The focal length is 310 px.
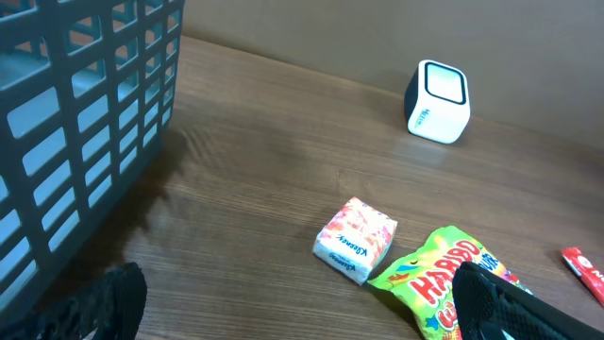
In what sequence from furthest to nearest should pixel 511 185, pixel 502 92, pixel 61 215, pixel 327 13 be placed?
pixel 502 92, pixel 327 13, pixel 511 185, pixel 61 215

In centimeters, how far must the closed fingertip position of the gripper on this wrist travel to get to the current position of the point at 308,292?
17.4

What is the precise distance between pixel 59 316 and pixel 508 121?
2.538ft

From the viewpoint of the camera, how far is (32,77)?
4.89 inches

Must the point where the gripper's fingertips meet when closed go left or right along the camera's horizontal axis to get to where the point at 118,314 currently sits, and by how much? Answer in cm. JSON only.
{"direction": "left", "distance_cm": 4.9}

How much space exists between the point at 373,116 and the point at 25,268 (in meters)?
0.47

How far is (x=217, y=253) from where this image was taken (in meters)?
0.26

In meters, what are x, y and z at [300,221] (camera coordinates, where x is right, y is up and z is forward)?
(-0.003, -0.051, 0.310)

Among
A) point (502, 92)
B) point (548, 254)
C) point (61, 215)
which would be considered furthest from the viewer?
point (502, 92)

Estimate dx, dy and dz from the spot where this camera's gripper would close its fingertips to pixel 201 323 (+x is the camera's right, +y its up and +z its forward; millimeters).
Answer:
(-72, -76, 123)

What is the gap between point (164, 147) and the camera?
13.36 inches

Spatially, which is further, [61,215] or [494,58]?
[494,58]

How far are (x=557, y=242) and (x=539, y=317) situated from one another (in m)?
0.43

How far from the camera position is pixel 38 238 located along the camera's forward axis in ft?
0.54

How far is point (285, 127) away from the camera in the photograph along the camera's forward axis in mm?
428

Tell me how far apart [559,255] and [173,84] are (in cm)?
47.9

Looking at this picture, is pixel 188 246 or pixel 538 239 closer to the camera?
pixel 188 246

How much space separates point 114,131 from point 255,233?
143mm

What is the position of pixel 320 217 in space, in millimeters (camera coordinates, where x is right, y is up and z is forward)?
(18, -49, 321)

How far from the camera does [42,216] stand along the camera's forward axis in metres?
0.17

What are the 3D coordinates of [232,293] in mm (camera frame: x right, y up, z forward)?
(-56, -96, 239)

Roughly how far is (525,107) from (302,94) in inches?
18.58

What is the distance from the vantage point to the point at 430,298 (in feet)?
0.80

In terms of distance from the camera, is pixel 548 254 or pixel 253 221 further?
pixel 548 254

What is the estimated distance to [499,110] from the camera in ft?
2.08

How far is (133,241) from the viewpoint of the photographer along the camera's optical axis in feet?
0.82

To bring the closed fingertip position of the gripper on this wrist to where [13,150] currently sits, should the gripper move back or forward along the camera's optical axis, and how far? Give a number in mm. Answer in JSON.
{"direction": "forward", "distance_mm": 30}
